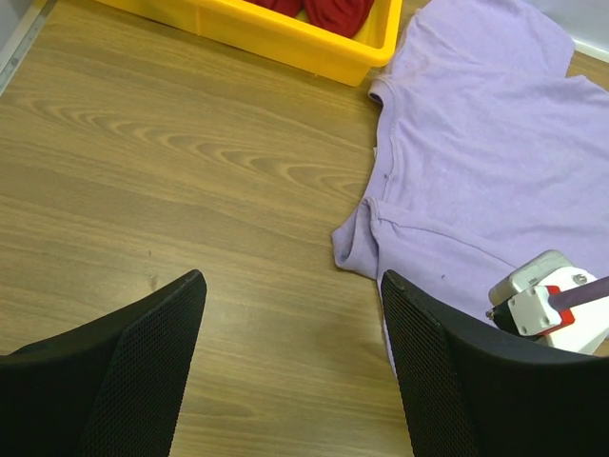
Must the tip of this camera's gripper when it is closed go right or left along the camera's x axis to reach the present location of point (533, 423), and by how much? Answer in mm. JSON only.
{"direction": "right", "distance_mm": 41}

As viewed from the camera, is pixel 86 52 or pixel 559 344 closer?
pixel 559 344

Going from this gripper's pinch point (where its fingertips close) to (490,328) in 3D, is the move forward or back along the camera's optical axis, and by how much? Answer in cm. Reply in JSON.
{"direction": "back", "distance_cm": 6.0}

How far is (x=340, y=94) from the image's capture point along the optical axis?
15.70 inches

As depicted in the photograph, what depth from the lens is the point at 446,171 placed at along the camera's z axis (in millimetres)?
394

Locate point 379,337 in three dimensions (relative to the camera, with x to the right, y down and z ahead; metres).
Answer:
(0.063, 0.092, 0.327)

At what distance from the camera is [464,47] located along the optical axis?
1.502ft

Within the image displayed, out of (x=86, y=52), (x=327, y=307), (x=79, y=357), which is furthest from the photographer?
(x=86, y=52)

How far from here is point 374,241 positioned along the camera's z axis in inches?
13.72

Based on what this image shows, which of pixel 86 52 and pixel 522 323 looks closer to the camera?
pixel 522 323

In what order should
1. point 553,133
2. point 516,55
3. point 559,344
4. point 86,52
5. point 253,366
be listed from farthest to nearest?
point 516,55 → point 553,133 → point 86,52 → point 253,366 → point 559,344

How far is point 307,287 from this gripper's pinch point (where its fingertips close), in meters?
0.180

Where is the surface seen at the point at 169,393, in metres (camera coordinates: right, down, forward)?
(-0.042, 0.049, 0.113)

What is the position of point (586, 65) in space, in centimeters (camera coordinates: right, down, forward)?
(38.8, -23.3, 51.1)

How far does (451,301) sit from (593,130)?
0.321 meters

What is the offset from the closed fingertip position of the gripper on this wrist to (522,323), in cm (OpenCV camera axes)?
(11.0, 2.5, 2.9)

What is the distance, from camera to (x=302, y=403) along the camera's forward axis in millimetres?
297

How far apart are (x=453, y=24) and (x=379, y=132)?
212mm

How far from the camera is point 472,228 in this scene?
37.8 centimetres

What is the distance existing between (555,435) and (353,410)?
277 millimetres

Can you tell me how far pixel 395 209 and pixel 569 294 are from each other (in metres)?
0.201

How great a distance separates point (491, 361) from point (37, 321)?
0.316 metres

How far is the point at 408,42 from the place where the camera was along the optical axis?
438 millimetres

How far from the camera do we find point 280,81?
387 millimetres

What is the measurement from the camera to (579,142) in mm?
455

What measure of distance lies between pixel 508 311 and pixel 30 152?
371 mm
